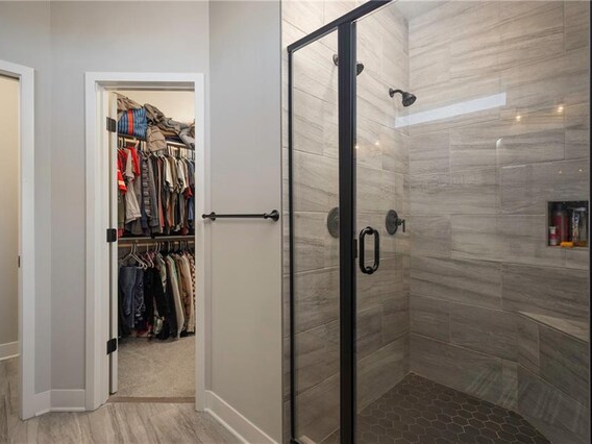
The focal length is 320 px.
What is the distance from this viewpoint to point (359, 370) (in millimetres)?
1435

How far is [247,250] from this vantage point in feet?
5.73

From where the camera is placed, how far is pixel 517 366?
160 cm

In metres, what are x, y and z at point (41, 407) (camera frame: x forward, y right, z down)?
(1.95, -1.56, 1.13)

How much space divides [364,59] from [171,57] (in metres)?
1.28

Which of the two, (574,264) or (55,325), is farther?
(55,325)

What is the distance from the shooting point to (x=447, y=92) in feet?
5.20

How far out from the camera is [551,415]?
1.49m

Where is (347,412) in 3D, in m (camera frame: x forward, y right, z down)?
(1.39, 0.22, 0.83)

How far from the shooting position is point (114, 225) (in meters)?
2.15

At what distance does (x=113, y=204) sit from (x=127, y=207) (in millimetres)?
777

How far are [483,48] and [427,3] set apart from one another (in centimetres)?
36

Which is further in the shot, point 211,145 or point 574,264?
point 211,145

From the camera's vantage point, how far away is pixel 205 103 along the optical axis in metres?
2.01

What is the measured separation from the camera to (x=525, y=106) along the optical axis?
4.94 feet

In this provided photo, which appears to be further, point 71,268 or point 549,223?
point 71,268

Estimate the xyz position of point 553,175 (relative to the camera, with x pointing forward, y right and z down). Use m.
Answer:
(1.50, 1.20, -0.22)

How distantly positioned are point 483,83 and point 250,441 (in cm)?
219

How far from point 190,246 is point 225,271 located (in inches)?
69.4

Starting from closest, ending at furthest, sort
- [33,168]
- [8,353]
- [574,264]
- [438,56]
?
1. [574,264]
2. [438,56]
3. [33,168]
4. [8,353]

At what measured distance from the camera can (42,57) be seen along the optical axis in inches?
77.3

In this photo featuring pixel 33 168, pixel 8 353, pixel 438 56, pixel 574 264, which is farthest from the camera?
pixel 8 353

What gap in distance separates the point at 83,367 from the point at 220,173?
149 centimetres
